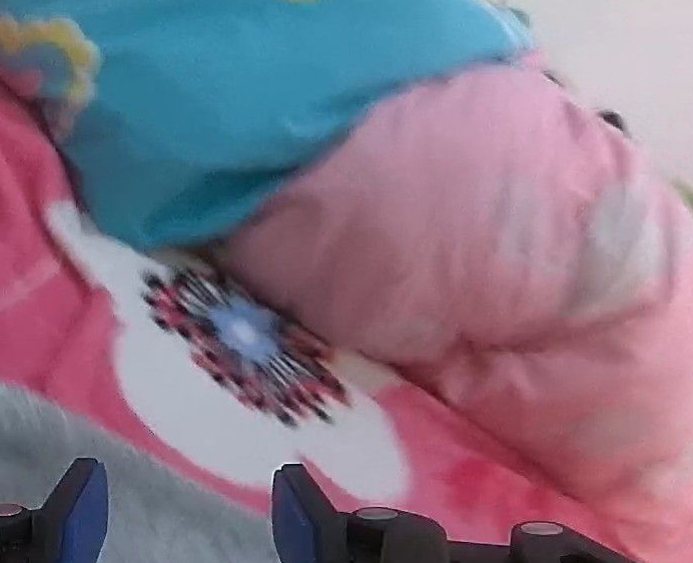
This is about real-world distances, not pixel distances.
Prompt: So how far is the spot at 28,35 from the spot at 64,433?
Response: roughly 28.8 centimetres

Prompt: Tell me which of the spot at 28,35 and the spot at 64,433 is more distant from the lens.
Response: the spot at 28,35

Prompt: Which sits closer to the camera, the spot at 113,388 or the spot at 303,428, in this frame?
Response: the spot at 113,388

